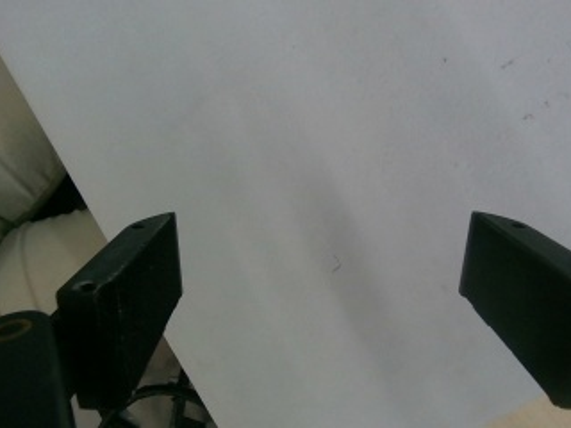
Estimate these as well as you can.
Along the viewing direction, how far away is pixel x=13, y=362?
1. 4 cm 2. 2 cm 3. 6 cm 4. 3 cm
3
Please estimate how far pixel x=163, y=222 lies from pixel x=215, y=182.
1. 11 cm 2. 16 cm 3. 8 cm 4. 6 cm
1
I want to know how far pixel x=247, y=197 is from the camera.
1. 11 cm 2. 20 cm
2
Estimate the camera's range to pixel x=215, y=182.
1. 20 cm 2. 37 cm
1
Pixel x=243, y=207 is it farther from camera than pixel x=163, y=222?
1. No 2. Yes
2
